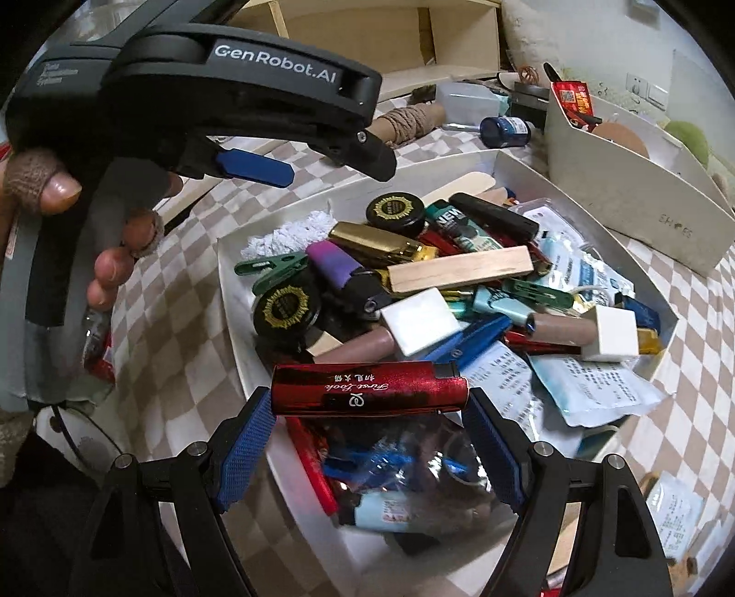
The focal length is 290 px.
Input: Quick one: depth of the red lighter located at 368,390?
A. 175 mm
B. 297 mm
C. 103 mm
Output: C
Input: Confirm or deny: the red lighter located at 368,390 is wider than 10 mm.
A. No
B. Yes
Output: B
